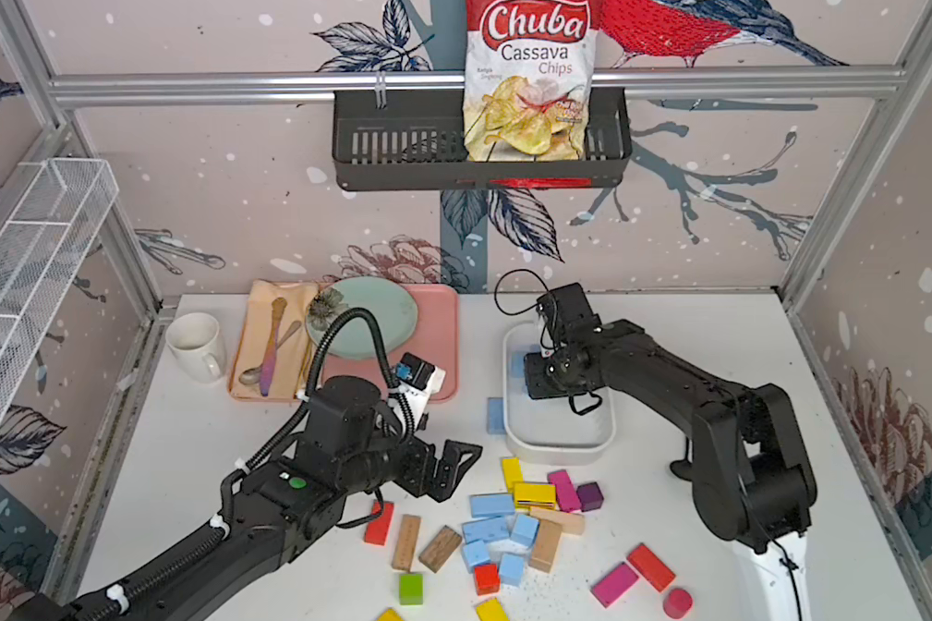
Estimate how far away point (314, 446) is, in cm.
63.7
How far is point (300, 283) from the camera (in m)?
1.233
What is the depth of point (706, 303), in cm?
122.2
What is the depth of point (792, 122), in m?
1.020
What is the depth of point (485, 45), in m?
0.862
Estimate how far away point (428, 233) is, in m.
1.169
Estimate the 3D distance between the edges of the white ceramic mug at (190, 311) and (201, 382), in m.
0.117
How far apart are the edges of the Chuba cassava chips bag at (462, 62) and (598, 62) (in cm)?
17.4
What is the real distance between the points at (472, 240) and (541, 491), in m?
0.466
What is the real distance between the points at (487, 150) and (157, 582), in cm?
65.8
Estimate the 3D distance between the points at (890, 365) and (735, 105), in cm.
46.0
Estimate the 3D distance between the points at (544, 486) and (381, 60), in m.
0.653
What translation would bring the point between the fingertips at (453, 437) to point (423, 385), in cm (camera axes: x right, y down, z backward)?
-3.5, -6.7, 9.4
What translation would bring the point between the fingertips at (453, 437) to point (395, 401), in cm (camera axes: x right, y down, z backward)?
-6.4, -5.2, 11.6
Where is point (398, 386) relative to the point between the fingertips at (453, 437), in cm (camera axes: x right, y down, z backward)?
-6.1, -6.8, 12.1
